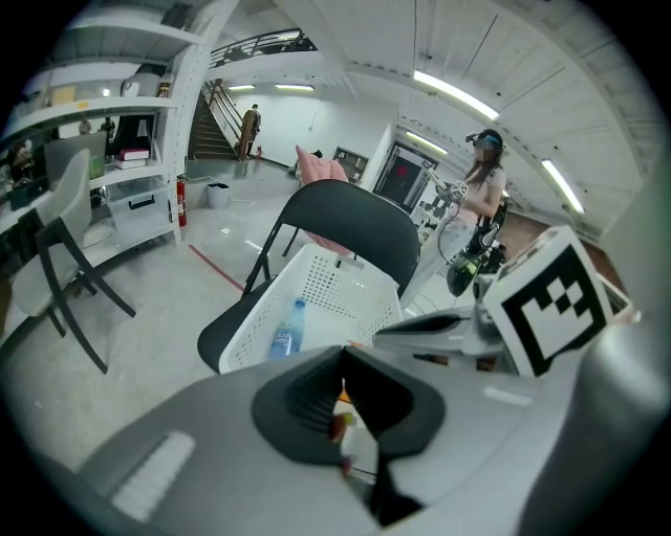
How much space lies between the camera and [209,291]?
2.633ft

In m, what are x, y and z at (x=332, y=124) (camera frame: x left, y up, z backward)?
(0.211, 3.663, -3.181)

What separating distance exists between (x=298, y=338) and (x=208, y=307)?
75.5cm

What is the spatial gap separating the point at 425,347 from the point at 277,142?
17.964 ft

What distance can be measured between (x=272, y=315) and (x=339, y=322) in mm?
260

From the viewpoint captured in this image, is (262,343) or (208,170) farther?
(208,170)

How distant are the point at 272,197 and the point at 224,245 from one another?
5.228 feet

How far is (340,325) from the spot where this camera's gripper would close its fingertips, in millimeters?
405

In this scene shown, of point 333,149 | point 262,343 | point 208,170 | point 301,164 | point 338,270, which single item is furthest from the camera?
point 333,149

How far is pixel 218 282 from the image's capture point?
0.88 m

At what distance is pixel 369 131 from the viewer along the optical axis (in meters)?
3.07

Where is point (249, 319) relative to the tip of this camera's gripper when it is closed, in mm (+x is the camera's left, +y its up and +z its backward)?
(132, -17, -80)

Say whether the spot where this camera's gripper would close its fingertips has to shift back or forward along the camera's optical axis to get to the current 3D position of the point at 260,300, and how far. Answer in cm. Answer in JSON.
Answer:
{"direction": "forward", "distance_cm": 11.0}

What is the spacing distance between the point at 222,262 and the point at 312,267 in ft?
3.26

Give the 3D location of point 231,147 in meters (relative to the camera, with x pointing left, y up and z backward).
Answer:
(2.753, 3.041, -2.899)

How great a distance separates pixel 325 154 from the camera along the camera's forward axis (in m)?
3.55

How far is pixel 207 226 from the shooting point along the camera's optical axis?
1237mm

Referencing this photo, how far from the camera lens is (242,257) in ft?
3.76

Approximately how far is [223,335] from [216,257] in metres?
1.00

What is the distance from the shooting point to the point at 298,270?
392mm

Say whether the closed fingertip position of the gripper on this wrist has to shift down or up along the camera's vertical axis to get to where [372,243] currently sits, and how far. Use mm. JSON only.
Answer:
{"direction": "up", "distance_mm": 125}

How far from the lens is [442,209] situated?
9.737 ft

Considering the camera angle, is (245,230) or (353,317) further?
(245,230)

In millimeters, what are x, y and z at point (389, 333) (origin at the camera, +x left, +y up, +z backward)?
(-52, -70, -158)

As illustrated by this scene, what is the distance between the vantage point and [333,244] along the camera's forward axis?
1.12 metres

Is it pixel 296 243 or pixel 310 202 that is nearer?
pixel 310 202

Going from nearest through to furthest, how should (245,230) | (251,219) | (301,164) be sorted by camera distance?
(301,164) → (245,230) → (251,219)
